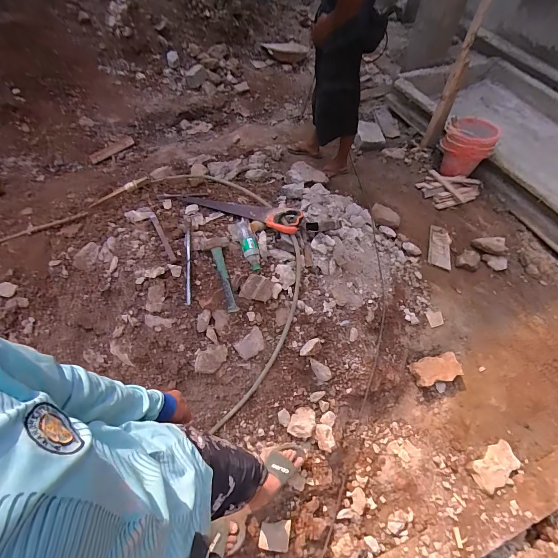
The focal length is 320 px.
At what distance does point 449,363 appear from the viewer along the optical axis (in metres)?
1.437

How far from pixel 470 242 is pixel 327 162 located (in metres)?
1.025

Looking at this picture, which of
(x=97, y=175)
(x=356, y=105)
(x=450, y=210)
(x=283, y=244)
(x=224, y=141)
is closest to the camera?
(x=283, y=244)

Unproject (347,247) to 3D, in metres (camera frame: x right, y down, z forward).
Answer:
(0.309, -0.144, 1.453)

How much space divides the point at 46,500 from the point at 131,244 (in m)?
1.098

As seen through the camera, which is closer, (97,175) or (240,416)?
(240,416)

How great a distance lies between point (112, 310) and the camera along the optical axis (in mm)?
1184

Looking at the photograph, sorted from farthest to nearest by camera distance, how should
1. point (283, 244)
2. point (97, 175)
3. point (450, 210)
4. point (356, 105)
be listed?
point (97, 175)
point (450, 210)
point (356, 105)
point (283, 244)

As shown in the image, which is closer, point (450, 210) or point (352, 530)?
point (352, 530)

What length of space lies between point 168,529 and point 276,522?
107.2cm

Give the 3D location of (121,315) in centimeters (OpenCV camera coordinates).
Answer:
(-57.6, 13.5, 115.9)

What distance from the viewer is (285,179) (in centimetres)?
195.1

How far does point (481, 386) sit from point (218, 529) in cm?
127.7

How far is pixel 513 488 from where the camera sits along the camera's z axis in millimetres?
1298

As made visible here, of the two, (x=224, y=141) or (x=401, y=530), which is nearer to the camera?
(x=401, y=530)

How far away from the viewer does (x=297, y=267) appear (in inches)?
51.18

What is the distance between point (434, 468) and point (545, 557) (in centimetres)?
47.8

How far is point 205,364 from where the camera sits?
1176mm

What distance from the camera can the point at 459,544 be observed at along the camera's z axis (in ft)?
3.966

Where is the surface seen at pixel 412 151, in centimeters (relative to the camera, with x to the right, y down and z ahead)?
(92.8, -89.1, 226.6)

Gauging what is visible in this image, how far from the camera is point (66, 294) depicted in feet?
4.137

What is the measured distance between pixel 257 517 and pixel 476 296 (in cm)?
147.1

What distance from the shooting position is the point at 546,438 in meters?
1.420
